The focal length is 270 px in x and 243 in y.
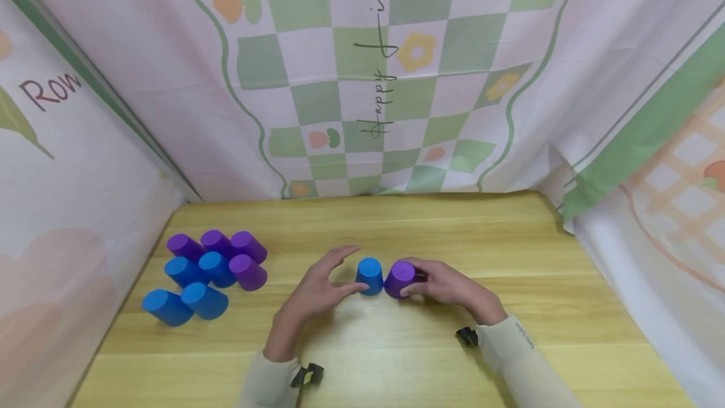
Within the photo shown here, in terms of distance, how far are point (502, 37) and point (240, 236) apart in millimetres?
609

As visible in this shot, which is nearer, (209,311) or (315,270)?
(315,270)

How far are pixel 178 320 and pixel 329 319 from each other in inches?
11.39

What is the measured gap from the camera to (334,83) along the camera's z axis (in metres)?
0.474

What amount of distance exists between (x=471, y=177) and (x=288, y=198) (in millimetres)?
486

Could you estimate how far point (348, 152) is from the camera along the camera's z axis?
604mm

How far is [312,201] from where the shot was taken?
75.7 centimetres

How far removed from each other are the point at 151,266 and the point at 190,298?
0.227m

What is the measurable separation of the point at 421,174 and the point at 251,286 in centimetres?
48.4

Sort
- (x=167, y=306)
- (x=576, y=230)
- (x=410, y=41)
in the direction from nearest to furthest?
(x=410, y=41), (x=167, y=306), (x=576, y=230)

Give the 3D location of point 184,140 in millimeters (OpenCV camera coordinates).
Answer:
(-355, -152, 583)

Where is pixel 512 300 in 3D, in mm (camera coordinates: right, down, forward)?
(326, 214, 539)

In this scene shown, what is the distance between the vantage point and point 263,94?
48.4 cm

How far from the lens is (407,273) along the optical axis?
0.496 m

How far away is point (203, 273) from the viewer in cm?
53.9

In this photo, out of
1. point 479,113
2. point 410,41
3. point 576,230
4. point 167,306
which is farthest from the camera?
point 576,230

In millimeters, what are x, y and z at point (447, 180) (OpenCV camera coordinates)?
(241, -64, 662)

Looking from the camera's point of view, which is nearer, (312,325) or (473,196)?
(312,325)

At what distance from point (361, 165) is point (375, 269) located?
26.8 cm

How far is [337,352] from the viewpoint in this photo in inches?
19.27

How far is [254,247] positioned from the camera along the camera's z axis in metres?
0.591

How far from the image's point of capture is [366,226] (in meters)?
0.671

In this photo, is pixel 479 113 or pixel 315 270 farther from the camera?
pixel 479 113
